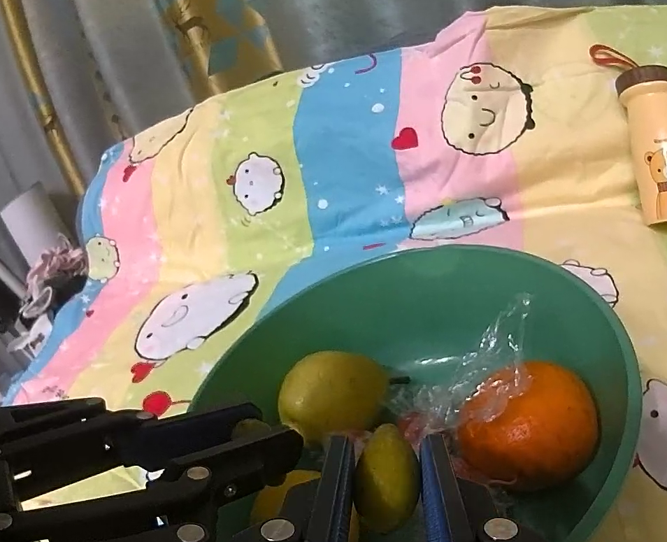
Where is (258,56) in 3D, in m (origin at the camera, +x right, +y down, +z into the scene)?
(-0.178, -0.486, 0.879)

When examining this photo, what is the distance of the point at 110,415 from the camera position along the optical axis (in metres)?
0.141

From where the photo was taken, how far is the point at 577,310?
0.550 feet

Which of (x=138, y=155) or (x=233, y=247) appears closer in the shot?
(x=233, y=247)

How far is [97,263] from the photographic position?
65.8 cm

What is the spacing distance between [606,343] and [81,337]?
62.7 centimetres

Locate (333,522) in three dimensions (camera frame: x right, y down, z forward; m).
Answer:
(-0.001, 0.051, 0.078)

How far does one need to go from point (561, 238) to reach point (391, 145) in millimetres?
193

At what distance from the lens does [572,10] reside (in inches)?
13.45

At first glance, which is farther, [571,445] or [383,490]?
[571,445]

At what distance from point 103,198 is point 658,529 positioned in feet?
2.497

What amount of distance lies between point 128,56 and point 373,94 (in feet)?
2.639

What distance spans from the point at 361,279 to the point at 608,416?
15.8 cm

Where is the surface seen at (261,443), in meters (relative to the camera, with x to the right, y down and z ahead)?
(-0.025, 0.057, 0.135)

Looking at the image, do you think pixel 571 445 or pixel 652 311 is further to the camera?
pixel 652 311

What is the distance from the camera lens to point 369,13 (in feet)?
2.514

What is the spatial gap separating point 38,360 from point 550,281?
0.663m

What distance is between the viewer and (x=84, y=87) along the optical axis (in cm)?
92.5

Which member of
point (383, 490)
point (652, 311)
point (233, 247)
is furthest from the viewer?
point (233, 247)

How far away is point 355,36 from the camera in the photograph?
0.785 meters

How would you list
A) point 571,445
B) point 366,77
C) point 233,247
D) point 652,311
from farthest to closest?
point 233,247 → point 366,77 → point 652,311 → point 571,445

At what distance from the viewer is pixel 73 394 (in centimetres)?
43.0

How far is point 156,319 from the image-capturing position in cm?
49.6
